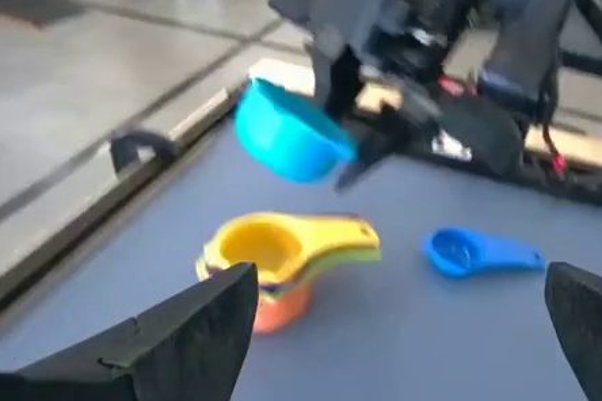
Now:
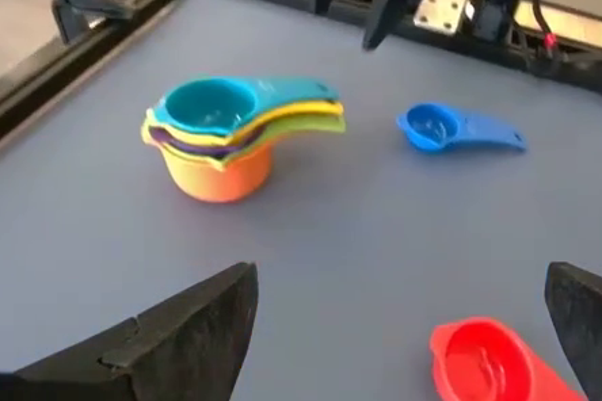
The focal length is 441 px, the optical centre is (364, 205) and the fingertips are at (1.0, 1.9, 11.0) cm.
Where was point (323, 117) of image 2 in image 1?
[362, 250]
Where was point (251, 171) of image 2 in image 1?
[295, 302]
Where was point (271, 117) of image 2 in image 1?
[318, 254]
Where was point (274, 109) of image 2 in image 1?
[321, 248]
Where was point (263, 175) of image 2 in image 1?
[304, 306]
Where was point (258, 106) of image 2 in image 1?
[306, 246]
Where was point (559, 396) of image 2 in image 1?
out of view
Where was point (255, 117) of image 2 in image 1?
[304, 256]
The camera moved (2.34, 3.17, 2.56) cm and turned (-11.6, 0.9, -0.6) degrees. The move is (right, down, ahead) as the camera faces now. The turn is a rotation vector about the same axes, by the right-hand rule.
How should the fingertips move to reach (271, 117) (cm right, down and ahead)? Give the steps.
Same point in image 1: (318, 254)
Lens distortion: small
Corrected for the turn = (318, 254) rotated by (11.6, -0.9, 0.6) degrees = (311, 164)
Disparity in y = 164 − 117 = 47 px
Pixels from centre = 164 − 205 = -41 px
Depth = (focal length × move down − pixels from centre × move ahead) ÷ disparity = (441 × 3.17 − (-41) × 2.56) ÷ 47 = (1397.97 − (-104.96)) ÷ 47 = 1502.93 ÷ 47 = 32.0 cm
Right of the camera = (x − centre x) × depth ÷ focal length = (271 − 364) × 32.0 ÷ 441 = -6.7 cm
Down from the camera = (y − centre y) × depth ÷ focal length = (117 − 205) × 32.0 ÷ 441 = -6.4 cm
From the fingertips = (right, down, depth) − fingertips = (-6.7, -6.4, 32.0) − (1.0, 1.9, 11.0) = (-7.7, -8.3, 21.0) cm
Would closing now pinch that exact spot? no
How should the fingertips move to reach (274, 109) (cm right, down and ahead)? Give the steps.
Same point in image 1: (321, 248)
Lens distortion: small
Corrected for the turn = (321, 248) rotated by (11.6, -0.9, 0.6) degrees = (314, 158)
Disparity in y = 158 − 109 = 49 px
Pixels from centre = 158 − 205 = -47 px
Depth = (focal length × move down − pixels from centre × move ahead) ÷ disparity = (441 × 3.17 − (-47) × 2.56) ÷ 49 = (1397.97 − (-120.32)) ÷ 49 = 1518.29 ÷ 49 = 31.0 cm
Right of the camera = (x − centre x) × depth ÷ focal length = (274 − 364) × 31.0 ÷ 441 = -6.3 cm
Down from the camera = (y − centre y) × depth ÷ focal length = (109 − 205) × 31.0 ÷ 441 = -6.7 cm
From the fingertips = (right, down, depth) − fingertips = (-6.3, -6.7, 31.0) − (1.0, 1.9, 11.0) = (-7.3, -8.6, 20.0) cm
Would closing now pinch that exact spot? no
